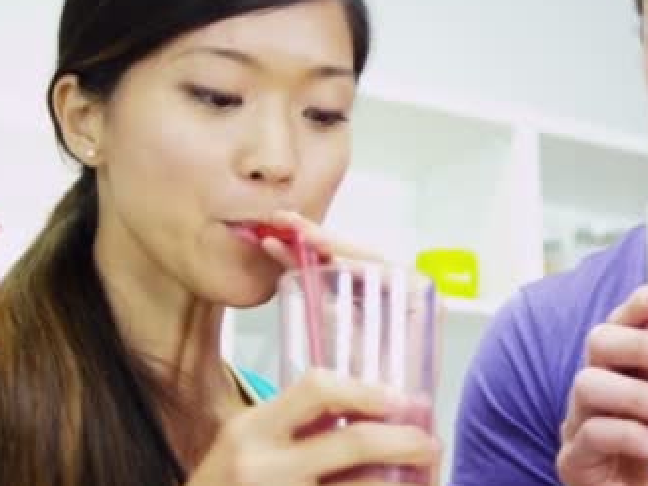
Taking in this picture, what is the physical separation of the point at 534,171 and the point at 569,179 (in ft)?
1.06

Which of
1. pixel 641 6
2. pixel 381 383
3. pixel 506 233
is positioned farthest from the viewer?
pixel 506 233

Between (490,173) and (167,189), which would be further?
(490,173)

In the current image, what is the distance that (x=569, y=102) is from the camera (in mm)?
2779

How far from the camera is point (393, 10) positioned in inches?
100

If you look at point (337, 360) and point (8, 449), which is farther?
point (8, 449)

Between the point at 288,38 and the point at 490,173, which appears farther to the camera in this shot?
the point at 490,173

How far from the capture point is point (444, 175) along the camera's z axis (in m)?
2.29

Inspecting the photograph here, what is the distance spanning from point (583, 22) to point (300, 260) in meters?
2.29

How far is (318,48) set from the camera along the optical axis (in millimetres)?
918

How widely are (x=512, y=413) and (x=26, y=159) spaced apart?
97 centimetres

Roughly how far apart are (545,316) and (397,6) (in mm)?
1542

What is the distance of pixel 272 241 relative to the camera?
0.81 metres

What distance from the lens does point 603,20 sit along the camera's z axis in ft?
9.47

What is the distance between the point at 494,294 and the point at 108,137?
1.30 metres

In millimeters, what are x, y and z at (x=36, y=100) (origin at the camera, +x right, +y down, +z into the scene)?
(-480, -238, 1795)

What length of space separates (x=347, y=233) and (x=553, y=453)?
1191mm

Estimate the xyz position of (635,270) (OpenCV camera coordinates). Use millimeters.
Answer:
(344, 30, 1143)

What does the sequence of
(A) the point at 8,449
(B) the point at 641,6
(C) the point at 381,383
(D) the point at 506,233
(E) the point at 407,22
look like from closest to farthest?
(C) the point at 381,383 < (A) the point at 8,449 < (B) the point at 641,6 < (D) the point at 506,233 < (E) the point at 407,22

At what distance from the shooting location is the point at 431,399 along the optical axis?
1.80 feet

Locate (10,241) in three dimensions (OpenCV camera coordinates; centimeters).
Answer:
(-51, 0, 173)

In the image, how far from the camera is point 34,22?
2.12 meters

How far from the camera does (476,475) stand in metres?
1.12
